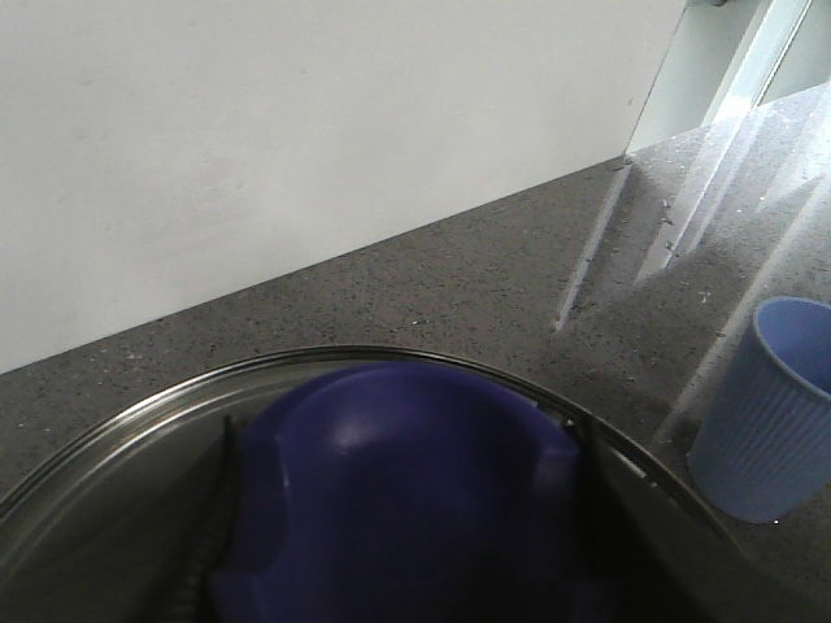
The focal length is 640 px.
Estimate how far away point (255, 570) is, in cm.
8.9
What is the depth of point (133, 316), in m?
0.372
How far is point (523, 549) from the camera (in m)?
0.102
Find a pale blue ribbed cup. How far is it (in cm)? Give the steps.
Position in the image: (760, 454)
Endpoints: (759, 306), (759, 522)
Size in the image = 522 − 306 = 216 px
Real size ≈ 11.7 cm
Depth = focal length × real size / size in the image = 640 × 11.7 / 216 = 34.7 cm
